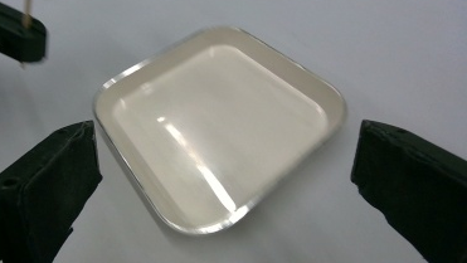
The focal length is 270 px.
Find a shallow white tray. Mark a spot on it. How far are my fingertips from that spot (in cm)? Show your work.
Where the fingertips would meet: at (221, 127), depth ≈ 11.2 cm
Shallow white tray: at (215, 115), depth ≈ 21.6 cm
Ahead = object depth - fingertip depth = 21.6 - 11.2 = 10.4 cm
Right of the fingertips ≈ 0.4 cm
Down from the fingertips ≈ -0.4 cm
Straight-line distance = sqrt(ahead^2 + right^2 + down^2) = sqrt(10.4^2 + 0.4^2 + (-0.4)^2) = 10.4 cm
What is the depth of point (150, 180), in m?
0.19
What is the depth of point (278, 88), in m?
0.23
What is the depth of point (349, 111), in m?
0.21
